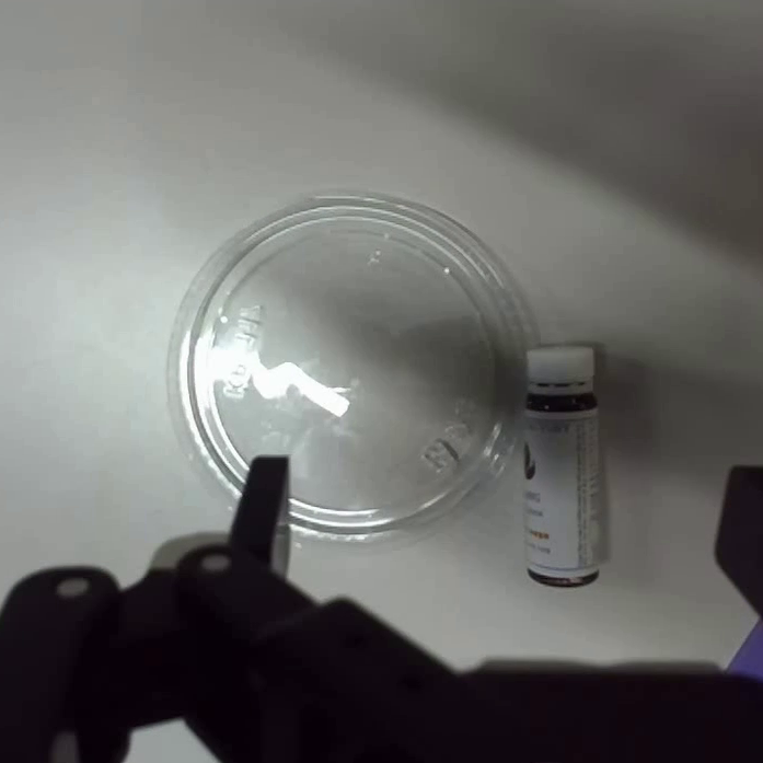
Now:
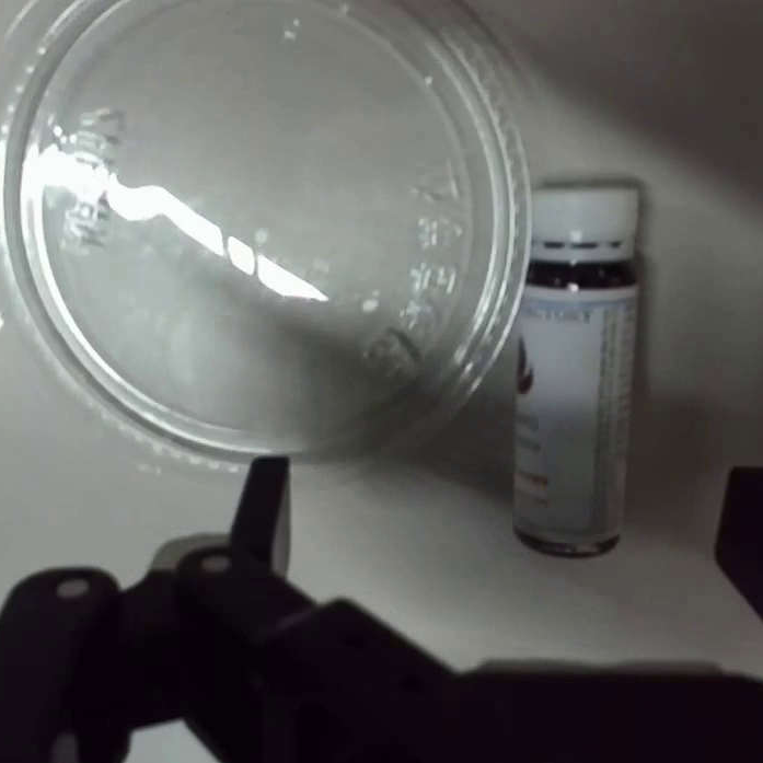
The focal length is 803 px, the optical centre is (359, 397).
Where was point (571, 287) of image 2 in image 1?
[556, 410]
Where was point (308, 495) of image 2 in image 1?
[385, 553]
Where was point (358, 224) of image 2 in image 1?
[417, 373]
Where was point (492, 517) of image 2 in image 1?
[510, 566]
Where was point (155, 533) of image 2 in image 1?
hidden
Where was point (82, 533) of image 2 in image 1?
hidden
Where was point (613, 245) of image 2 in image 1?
[580, 384]
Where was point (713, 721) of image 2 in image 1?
on the gripper
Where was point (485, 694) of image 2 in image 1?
on the gripper
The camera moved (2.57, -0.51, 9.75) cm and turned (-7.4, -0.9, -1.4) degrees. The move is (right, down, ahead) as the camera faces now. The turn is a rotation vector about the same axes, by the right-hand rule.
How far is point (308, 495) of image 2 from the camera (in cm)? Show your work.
Match in image 1: (385, 553)
Lens distortion: small
With the camera's turn undone = (385, 553) rotated by (7.4, 0.9, 1.4) degrees = (395, 448)
Parallax in x = 395 - 308 = 87 px
Pixels from centre = 395 - 359 = 36 px
Depth = (focal length × move right - pixels from centre × move ahead) / parallax = (803 × 2.57 - 36 × 9.75) / 87 = (2063.71 - 351) / 87 = 1712.71 / 87 = 19.7 cm
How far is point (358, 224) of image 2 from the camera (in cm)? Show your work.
Match in image 1: (417, 373)
Lens distortion: small
With the camera's turn undone = (417, 373) rotated by (7.4, 0.9, 1.4) degrees = (432, 270)
Parallax in x = 432 - 358 = 74 px
Pixels from centre = 432 - 359 = 73 px
Depth = (focal length × move right - pixels from centre × move ahead) / parallax = (803 × 2.57 - 73 × 9.75) / 74 = (2063.71 - 711.75) / 74 = 1351.96 / 74 = 18.3 cm
